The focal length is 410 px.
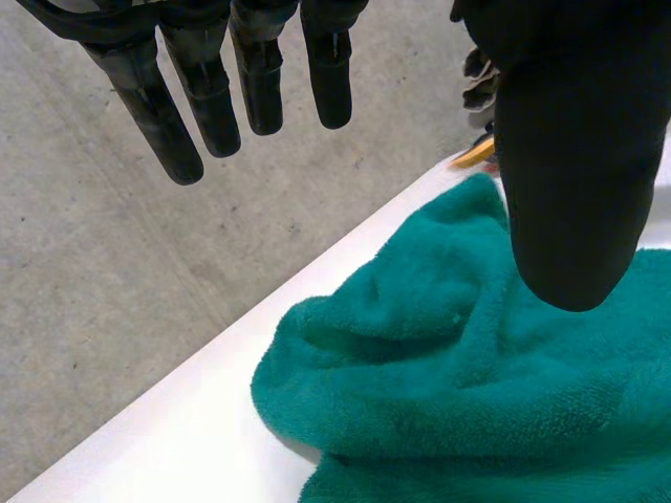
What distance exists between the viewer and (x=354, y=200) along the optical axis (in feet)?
2.85

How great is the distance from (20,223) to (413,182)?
732 millimetres

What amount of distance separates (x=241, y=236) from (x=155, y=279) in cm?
16.3

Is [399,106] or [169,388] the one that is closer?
[169,388]

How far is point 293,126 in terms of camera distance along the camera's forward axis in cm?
80.2

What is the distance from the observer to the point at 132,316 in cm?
65.7

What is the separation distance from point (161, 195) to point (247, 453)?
1.568ft

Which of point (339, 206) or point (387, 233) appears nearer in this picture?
point (387, 233)

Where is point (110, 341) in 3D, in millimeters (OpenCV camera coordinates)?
(-354, 135, 641)

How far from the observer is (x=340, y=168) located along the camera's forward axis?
0.85 meters

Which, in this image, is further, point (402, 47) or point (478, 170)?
point (402, 47)

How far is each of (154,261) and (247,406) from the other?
14.04 inches

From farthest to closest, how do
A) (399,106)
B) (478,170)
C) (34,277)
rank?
(399,106), (478,170), (34,277)

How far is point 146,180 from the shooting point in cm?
67.1

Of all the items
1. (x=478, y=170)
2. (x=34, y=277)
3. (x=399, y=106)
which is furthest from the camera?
(x=399, y=106)

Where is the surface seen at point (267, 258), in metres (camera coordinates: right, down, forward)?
(-0.128, 0.006, 0.771)

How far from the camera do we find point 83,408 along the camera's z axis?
0.62 meters

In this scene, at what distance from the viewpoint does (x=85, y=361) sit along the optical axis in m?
0.62

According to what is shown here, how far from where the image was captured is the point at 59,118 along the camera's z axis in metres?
0.61

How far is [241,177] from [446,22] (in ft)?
2.20

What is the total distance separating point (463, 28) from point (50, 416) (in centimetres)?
118.5

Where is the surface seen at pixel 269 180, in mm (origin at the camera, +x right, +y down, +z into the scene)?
(-126, -140, 777)

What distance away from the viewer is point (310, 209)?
2.679ft
